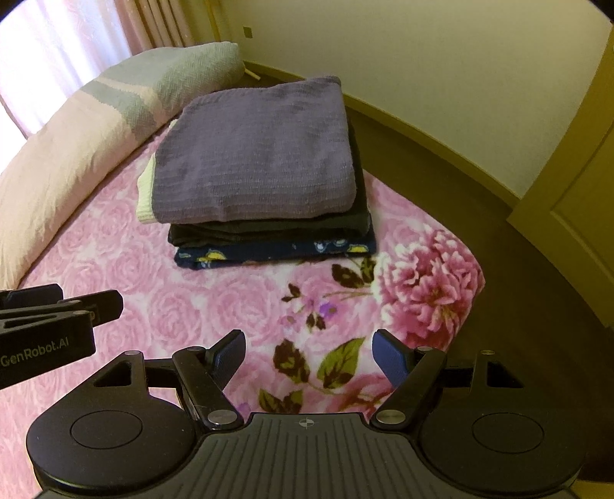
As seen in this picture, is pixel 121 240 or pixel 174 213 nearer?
pixel 174 213

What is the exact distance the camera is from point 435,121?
3.597ft

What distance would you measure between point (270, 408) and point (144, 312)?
0.268 metres

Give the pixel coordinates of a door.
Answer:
(576, 184)

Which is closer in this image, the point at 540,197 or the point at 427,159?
the point at 540,197

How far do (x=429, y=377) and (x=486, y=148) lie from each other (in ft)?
4.242

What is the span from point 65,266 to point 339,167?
0.652m

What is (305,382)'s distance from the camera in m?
0.359

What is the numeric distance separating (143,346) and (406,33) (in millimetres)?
1367

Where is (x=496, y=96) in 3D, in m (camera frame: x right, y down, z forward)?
(0.733, -0.650, 0.782)

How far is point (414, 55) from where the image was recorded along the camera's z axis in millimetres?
910

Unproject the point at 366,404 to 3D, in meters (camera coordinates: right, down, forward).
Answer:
(0.078, 0.185, 0.338)

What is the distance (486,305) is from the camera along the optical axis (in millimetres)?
882

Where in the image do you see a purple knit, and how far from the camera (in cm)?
(253,153), 33.3 cm

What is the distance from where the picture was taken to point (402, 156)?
122.0 centimetres

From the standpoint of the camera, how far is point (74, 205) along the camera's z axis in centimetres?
52.7

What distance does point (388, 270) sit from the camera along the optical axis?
16.31 inches

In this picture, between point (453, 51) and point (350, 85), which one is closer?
point (453, 51)

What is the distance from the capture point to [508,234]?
0.993 metres
